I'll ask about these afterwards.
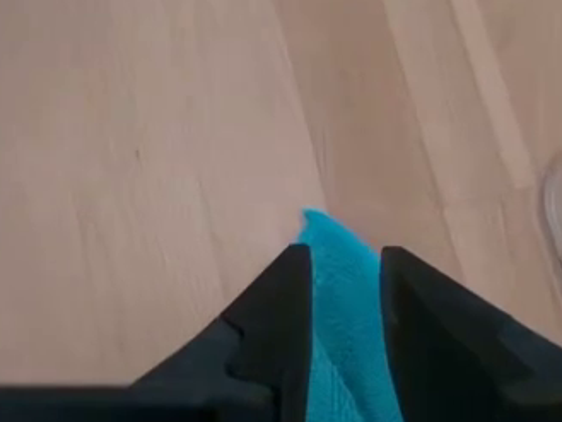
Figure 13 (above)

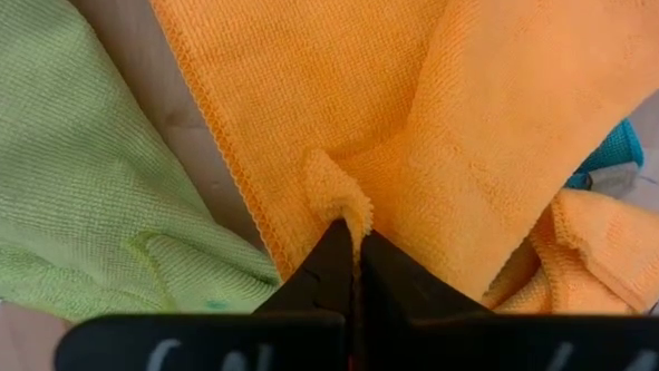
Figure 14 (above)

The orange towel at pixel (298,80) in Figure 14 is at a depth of 13.7cm.
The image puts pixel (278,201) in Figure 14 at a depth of 11.9cm.
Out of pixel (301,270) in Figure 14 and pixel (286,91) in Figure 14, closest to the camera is pixel (301,270) in Figure 14.
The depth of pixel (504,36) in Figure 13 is 24.3cm.
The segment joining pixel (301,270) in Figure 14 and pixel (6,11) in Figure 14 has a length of 13.5cm.
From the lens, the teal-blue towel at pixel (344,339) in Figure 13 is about 20.0cm away.
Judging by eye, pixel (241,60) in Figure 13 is 22.6cm from the camera.
